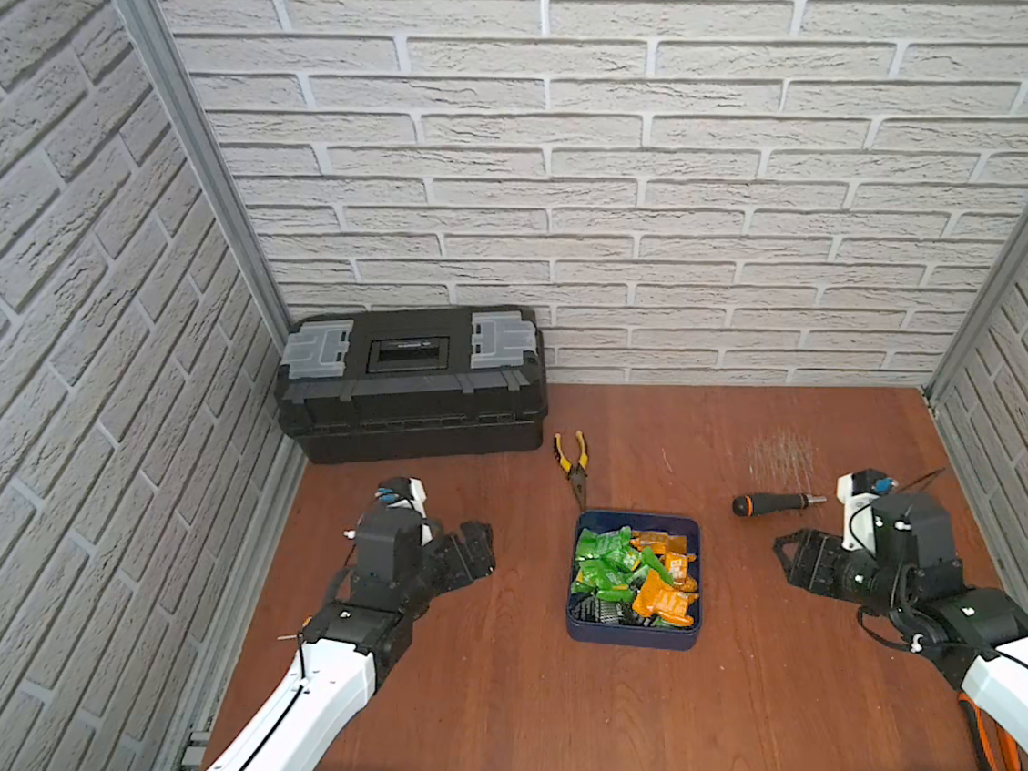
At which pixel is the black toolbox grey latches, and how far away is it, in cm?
(422, 383), 99.6 cm
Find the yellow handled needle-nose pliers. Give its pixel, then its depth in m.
(577, 474), 1.092 m
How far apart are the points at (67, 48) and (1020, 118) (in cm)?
114.2
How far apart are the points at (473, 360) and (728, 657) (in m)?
0.573
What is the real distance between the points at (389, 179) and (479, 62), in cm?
22.1
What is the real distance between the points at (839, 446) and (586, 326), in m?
0.493
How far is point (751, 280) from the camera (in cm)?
109.6
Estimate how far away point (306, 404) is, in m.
0.988
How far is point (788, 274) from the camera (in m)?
1.090
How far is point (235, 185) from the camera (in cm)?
96.0
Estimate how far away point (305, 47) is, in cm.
82.3
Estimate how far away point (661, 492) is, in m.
1.086
